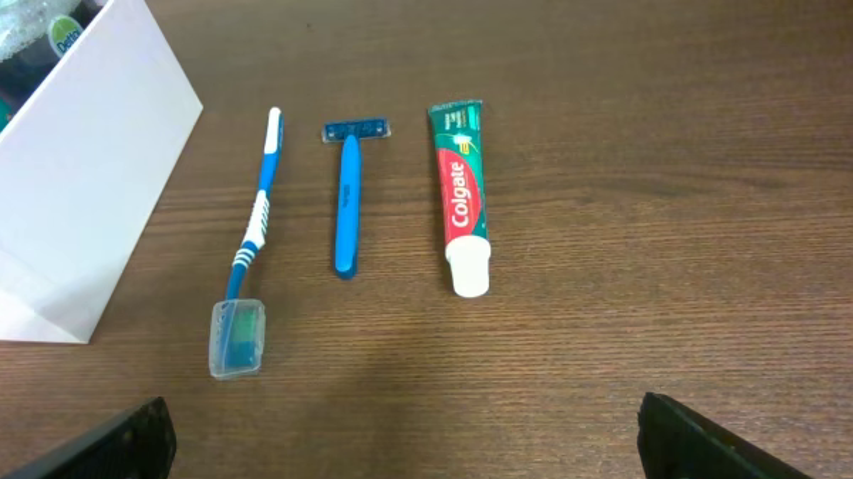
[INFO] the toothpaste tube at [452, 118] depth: 28.2 cm.
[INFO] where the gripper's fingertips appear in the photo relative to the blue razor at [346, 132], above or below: Below.
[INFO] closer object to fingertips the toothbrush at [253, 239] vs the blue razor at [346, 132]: The toothbrush.
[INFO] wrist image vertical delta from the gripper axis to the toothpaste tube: 2.9 cm up.
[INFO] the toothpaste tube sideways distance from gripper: 3.5 cm right.
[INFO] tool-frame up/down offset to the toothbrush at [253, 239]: 2.5 cm down.
